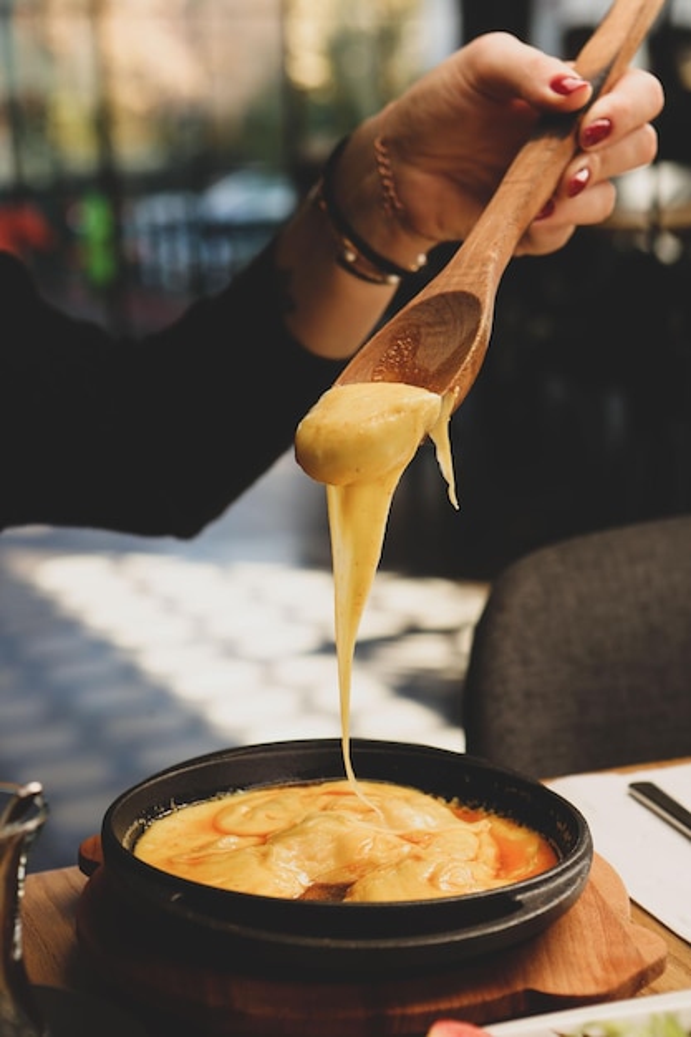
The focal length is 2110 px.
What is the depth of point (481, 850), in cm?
83.7
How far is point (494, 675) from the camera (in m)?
1.132
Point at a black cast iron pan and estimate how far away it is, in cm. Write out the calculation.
Pixel: (347, 921)
Edge pixels: (105, 862), (589, 868)
Size in pixels = √((589 - 105)² + (868 - 862)²) = 484 px
Real size ≈ 17.7 cm
Depth = focal length × real size / size in pixels = 2110 × 17.7 / 484 = 77.2 cm
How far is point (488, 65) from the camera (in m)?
1.036
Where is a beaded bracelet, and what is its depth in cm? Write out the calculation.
Pixel: (352, 241)
Edge pixels: (320, 178), (386, 284)
Size in pixels = √((386 - 320)² + (284 - 178)²) = 125 px
Real size ≈ 6.8 cm
Depth = focal length × real size / size in pixels = 2110 × 6.8 / 125 = 114.8 cm
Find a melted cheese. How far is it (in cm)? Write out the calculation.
Pixel: (343, 844)
Edge pixels: (138, 840), (552, 850)
Size in pixels = √((552 - 138)² + (850 - 840)²) = 414 px
Real size ≈ 16.4 cm
Depth = focal length × real size / size in pixels = 2110 × 16.4 / 414 = 83.6 cm
